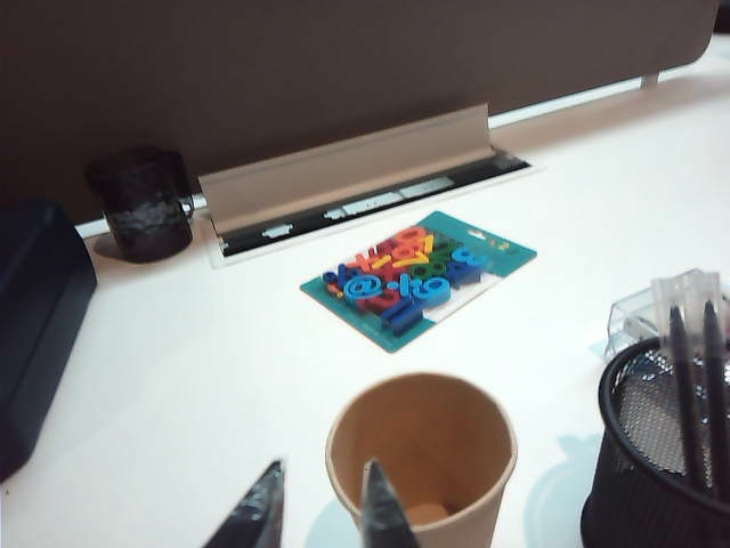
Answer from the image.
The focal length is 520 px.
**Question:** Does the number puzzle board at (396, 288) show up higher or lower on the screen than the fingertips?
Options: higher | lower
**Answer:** higher

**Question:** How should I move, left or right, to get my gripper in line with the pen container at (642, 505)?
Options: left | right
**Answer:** right

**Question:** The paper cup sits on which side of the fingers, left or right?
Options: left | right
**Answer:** right

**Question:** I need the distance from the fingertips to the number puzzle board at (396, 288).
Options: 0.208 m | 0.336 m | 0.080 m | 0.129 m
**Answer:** 0.336 m

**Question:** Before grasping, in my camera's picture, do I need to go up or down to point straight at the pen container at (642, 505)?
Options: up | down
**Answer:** down

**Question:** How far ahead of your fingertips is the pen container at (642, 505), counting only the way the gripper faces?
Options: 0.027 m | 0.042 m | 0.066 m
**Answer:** 0.066 m

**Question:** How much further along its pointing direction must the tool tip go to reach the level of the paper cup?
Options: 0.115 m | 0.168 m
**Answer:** 0.115 m

